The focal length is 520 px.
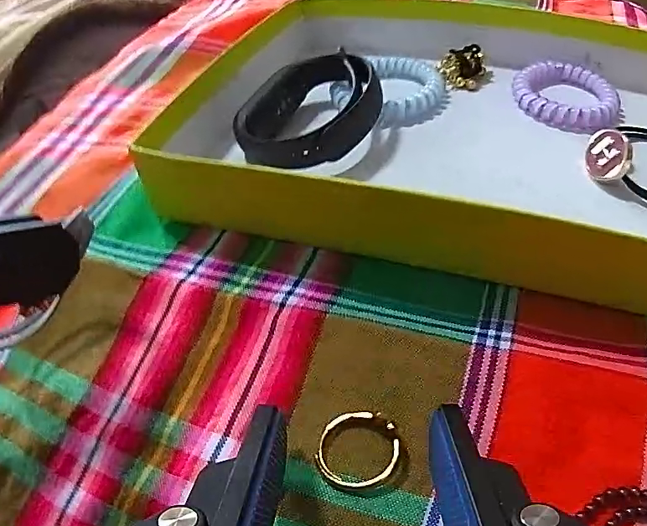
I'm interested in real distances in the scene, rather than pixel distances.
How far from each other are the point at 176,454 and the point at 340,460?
0.045 m

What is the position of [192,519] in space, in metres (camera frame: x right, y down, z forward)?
(-0.022, 0.042, 0.075)

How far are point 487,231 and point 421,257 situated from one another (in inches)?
1.01

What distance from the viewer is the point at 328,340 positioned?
144 mm

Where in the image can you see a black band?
[312, 117]

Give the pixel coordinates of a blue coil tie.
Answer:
(412, 90)

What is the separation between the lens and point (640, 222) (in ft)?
0.508

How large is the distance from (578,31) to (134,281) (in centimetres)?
22.5

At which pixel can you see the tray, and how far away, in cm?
(492,233), 13.2 cm

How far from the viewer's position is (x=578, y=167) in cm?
17.7

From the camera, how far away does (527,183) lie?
0.175 metres

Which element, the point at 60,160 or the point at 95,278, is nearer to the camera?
the point at 95,278

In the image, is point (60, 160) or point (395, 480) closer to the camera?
point (395, 480)

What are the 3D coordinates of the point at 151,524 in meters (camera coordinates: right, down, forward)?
(-0.029, 0.042, 0.074)

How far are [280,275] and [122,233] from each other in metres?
0.071

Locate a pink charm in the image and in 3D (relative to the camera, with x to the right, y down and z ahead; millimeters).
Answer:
(608, 157), at (102, -40, 164)

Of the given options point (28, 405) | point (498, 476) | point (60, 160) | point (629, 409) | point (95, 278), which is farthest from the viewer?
point (60, 160)

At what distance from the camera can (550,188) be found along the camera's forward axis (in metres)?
0.172

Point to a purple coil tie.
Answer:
(565, 95)

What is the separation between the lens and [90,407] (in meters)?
0.142

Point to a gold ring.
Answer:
[359,459]

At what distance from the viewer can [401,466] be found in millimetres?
117

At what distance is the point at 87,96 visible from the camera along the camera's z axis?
0.931ft
